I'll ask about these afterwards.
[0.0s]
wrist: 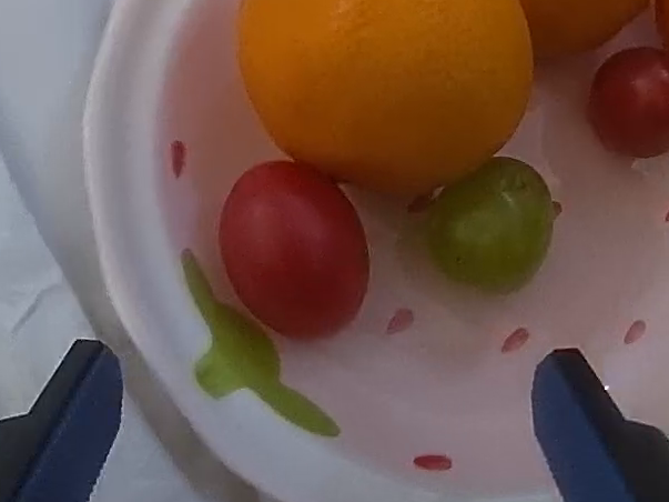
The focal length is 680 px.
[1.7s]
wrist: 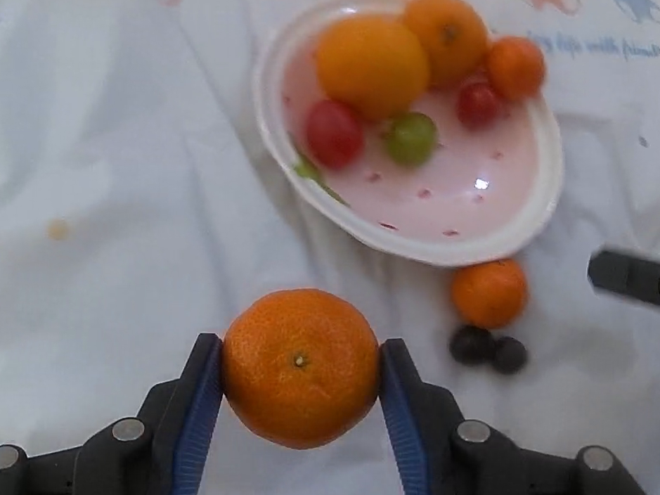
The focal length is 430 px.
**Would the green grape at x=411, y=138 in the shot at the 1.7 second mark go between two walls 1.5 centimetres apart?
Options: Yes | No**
No

